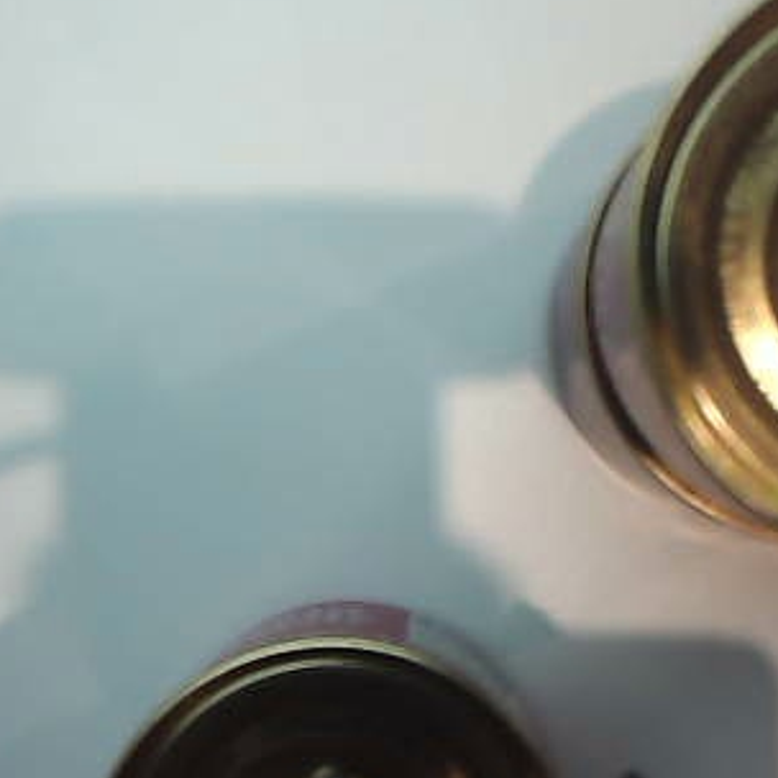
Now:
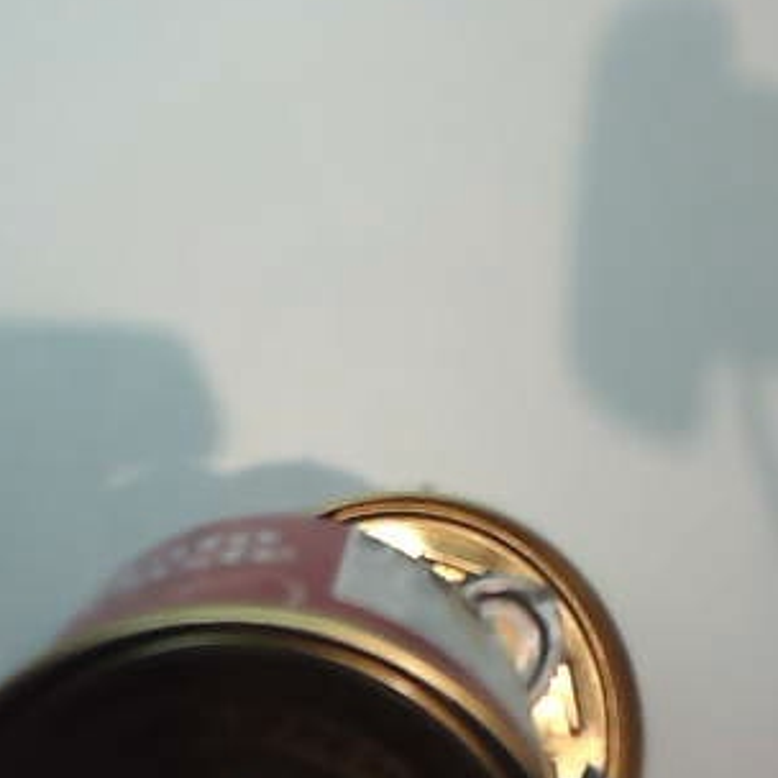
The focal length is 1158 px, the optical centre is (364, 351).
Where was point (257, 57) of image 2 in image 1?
out of view
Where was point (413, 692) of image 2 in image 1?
moved
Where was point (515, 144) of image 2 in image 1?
out of view
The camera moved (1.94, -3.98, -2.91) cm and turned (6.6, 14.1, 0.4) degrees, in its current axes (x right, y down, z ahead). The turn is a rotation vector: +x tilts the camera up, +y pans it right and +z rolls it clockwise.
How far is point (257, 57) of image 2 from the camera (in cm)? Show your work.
Same point in image 1: out of view, so can't triangulate
Depth ≈ 21.8 cm
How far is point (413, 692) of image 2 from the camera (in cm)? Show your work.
Same point in image 1: it moved, so can't triangulate
Depth ≈ 8.1 cm
